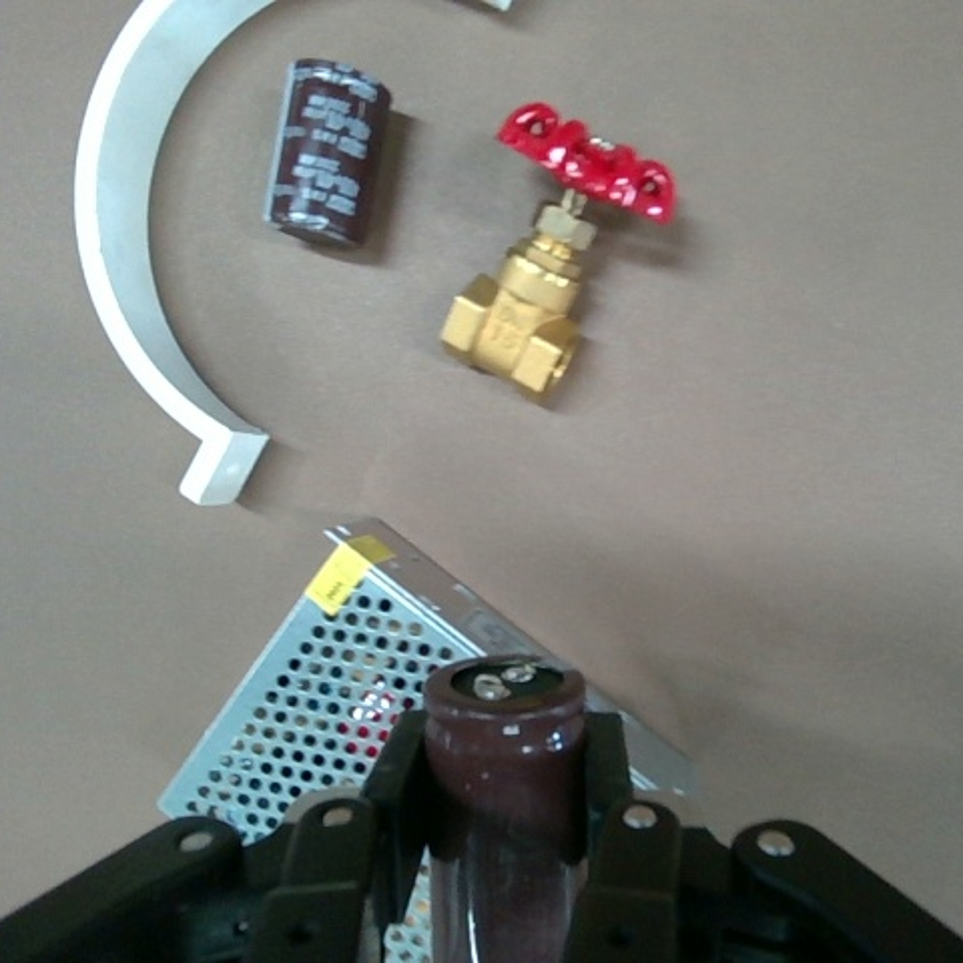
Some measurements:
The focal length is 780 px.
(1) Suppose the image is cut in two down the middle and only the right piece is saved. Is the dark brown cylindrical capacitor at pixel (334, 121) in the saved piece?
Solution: no
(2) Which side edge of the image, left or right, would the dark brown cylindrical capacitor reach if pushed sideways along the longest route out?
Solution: right
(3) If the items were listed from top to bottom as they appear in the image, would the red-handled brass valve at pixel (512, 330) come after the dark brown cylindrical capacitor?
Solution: yes
